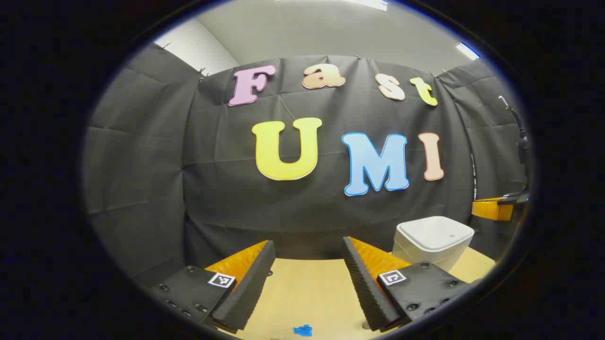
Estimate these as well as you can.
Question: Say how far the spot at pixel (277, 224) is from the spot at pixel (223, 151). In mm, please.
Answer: About 522 mm

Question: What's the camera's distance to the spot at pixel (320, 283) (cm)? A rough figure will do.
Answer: About 47 cm

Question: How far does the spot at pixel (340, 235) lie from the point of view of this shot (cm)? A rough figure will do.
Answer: About 69 cm

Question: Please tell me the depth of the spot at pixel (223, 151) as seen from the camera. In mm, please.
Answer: About 734 mm

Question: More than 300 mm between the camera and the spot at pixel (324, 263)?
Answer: Yes

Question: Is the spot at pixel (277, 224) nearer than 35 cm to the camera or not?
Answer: No

